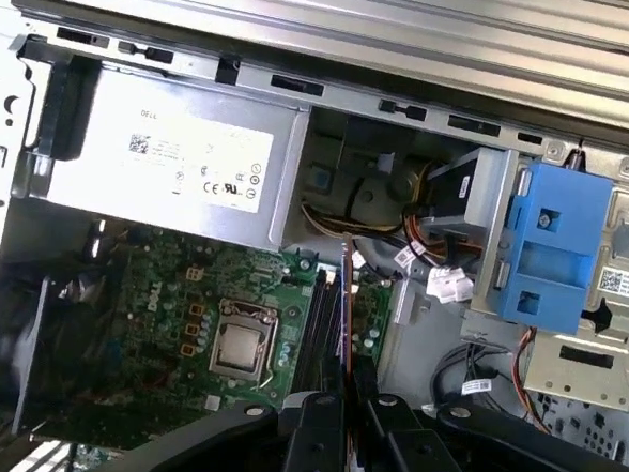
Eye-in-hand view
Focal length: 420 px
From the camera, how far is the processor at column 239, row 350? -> 0.365 m
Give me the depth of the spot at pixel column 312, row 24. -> 0.374 m
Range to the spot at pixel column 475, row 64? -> 0.374 m
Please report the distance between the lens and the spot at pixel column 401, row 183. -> 0.378 m
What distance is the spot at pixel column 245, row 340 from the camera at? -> 0.365 m
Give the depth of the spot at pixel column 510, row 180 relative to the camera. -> 0.219 m
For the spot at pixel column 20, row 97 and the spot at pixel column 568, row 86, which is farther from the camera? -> the spot at pixel column 568, row 86
